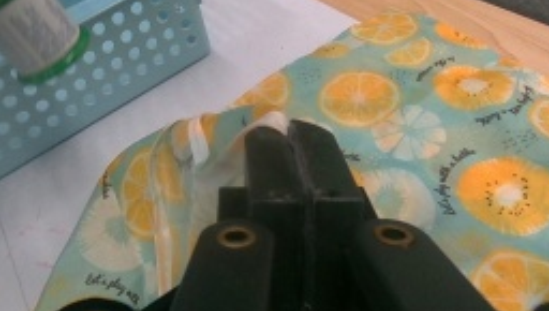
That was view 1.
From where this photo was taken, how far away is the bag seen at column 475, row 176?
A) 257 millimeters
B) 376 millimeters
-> A
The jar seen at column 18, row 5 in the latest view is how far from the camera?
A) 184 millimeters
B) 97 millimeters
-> A
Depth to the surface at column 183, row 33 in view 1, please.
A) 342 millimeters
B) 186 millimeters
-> A
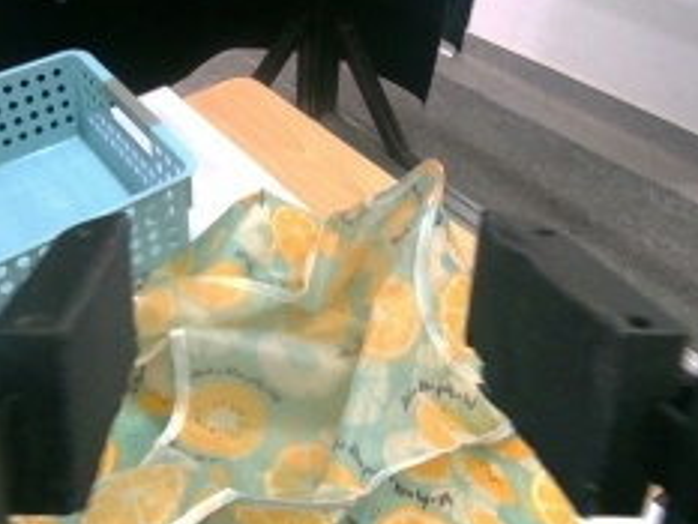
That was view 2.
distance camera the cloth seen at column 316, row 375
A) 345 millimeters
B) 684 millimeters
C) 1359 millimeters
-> A
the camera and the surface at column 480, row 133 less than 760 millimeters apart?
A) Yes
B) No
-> B
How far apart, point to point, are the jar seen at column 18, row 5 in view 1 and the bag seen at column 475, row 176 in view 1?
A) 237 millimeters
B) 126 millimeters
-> A
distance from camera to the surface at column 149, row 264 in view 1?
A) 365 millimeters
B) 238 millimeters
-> B
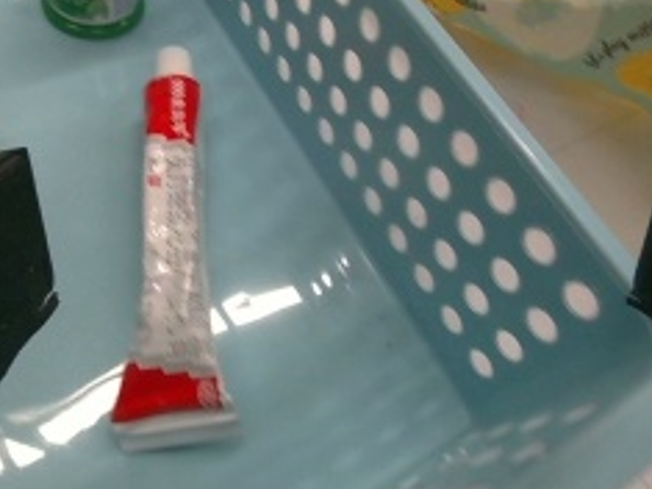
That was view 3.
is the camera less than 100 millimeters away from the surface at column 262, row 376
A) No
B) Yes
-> A
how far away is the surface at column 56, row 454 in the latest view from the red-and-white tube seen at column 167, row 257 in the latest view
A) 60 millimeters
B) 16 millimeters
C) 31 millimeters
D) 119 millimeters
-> A
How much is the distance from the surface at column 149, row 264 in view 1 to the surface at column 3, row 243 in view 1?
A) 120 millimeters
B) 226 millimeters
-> A
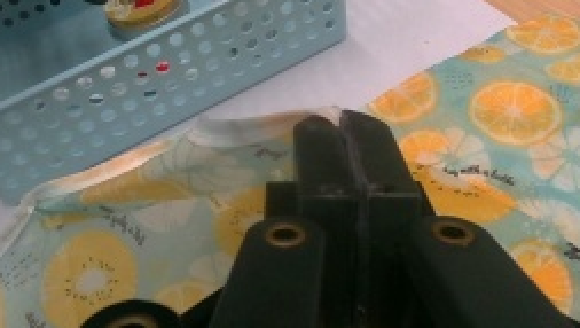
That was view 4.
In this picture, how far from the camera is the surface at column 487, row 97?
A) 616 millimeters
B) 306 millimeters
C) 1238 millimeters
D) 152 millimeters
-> B
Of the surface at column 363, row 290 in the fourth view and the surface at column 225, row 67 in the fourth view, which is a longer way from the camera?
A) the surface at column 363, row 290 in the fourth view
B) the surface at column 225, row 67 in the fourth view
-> B
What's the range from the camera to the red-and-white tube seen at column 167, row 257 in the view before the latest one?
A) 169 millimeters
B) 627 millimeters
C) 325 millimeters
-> A
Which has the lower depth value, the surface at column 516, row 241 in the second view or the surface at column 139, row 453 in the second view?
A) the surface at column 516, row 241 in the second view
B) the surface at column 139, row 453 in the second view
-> A
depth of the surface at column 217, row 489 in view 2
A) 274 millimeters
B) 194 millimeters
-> A
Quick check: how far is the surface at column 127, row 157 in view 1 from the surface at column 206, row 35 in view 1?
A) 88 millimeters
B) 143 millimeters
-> B
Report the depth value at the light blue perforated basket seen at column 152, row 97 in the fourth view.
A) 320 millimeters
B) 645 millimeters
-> A
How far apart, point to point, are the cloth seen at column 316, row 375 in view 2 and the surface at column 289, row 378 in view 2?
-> 14 millimeters
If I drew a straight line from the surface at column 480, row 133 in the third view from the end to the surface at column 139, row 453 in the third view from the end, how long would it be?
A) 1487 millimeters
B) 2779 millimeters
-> A
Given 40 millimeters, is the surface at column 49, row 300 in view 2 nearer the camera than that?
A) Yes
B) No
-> B
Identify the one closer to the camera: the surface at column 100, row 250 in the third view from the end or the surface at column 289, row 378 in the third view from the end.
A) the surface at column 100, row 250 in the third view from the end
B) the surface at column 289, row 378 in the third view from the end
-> A
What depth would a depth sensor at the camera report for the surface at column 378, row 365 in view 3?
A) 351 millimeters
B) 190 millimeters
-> B
